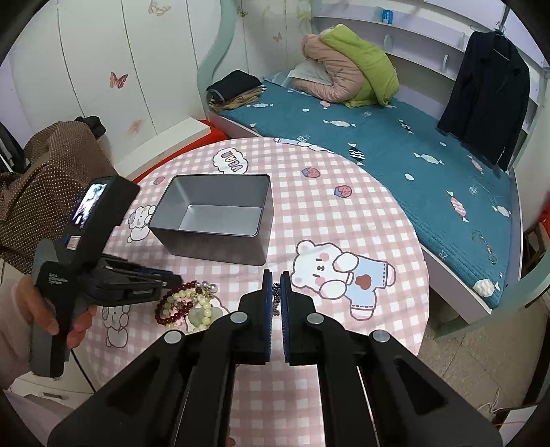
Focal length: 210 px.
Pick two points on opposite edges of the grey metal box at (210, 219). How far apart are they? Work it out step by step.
Real span ≈ 11.3 cm
Opposite edges: (207, 259), (215, 174)
Apparent span = √((215 − 207)² + (259 − 174)²) = 85 px
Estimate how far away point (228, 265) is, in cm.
26.5
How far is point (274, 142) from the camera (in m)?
0.416
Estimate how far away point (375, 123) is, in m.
0.989
